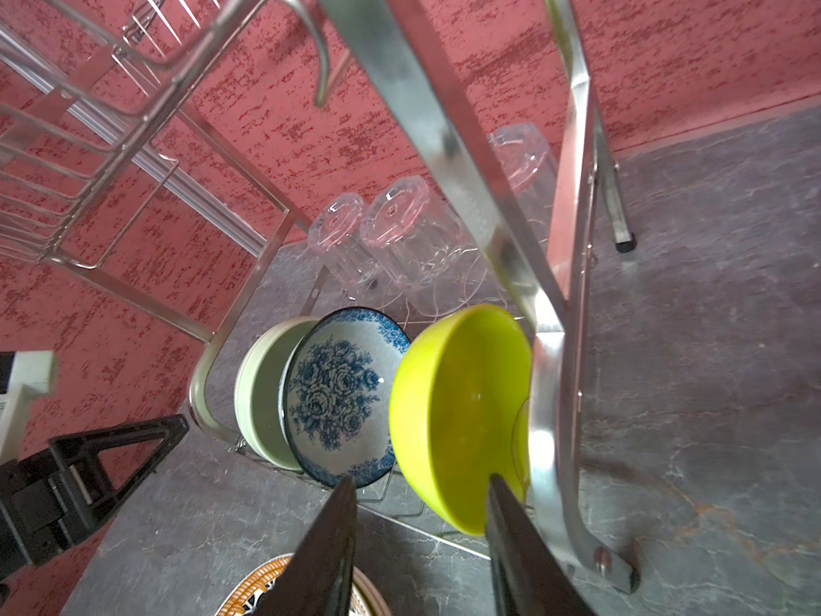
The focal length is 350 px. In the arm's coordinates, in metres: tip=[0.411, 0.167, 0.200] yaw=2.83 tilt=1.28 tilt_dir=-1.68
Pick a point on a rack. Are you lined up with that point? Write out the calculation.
Rack: pixel (532, 278)
Where the gripper would land if it went straight down: (587, 576)
Offset right in the picture ~ 0.046 m, ignoring height (the point only appears left of the landing spot because of the viewpoint)
Offset up in the picture ~ 0.057 m
Picture right, in the arm's axes = (cos(yaw), sin(yaw)) = (cos(2.83), sin(2.83)) = (-0.952, 0.307)
Picture up, in the arm's axes = (-sin(yaw), cos(yaw)) = (-0.307, -0.952)
Move = offset right * picture right + offset up * picture up = 0.046 * (-0.952, 0.307) + 0.057 * (-0.307, -0.952) = (-0.061, -0.040) m
Target = tip + move = (0.411, 0.167) + (-0.061, -0.040) = (0.350, 0.127) m
Distance to move = sqrt((-0.061)**2 + (-0.040)**2) = 0.073 m
Lined up (within 0.02 m)? 0.073 >= 0.02, so no
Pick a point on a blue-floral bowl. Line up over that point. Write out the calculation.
Blue-floral bowl: pixel (337, 379)
Where the gripper would land if it went straight down: (587, 576)
Offset right in the picture ~ -0.130 m
Offset up in the picture ~ 0.120 m
Picture right, in the arm's axes = (cos(yaw), sin(yaw)) = (cos(2.83), sin(2.83)) = (-0.952, 0.307)
Picture up, in the arm's axes = (-sin(yaw), cos(yaw)) = (-0.307, -0.952)
Move = offset right * picture right + offset up * picture up = -0.130 * (-0.952, 0.307) + 0.120 * (-0.307, -0.952) = (0.087, -0.154) m
Target = tip + move = (0.411, 0.167) + (0.087, -0.154) = (0.498, 0.013) m
Distance to move = sqrt(0.087**2 + (-0.154)**2) = 0.177 m
Lined up before the move (within 0.02 m)? 0.177 >= 0.02, so no
